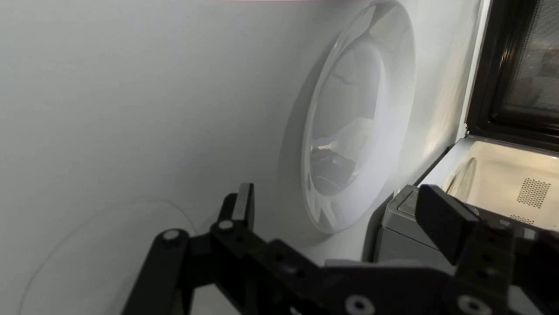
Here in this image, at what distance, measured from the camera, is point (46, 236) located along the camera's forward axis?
10.5 cm

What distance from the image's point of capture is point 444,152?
0.598m

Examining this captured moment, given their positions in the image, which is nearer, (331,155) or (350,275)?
(350,275)

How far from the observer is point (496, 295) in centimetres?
7.3

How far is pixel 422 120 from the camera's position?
0.413 meters

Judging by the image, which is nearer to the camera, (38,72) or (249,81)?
(38,72)

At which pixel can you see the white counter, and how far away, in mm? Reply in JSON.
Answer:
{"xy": [174, 96], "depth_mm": 126}

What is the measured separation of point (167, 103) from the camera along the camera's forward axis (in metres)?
0.125

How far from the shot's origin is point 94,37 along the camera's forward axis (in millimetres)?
99

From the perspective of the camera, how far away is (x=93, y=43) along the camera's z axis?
9.9 cm

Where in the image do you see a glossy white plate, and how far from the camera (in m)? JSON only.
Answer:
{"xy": [349, 113], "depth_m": 0.249}

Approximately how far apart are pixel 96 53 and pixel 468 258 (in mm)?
135

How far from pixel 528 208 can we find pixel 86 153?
78.9cm

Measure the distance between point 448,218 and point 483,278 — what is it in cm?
5.2

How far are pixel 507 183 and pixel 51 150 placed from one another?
774mm

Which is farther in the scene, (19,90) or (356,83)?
(356,83)

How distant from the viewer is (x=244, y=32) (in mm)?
145

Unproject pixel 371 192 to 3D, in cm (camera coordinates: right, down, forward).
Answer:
(10.7, 3.9, 33.1)

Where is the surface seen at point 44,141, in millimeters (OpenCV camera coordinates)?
(-75, -5, 97)
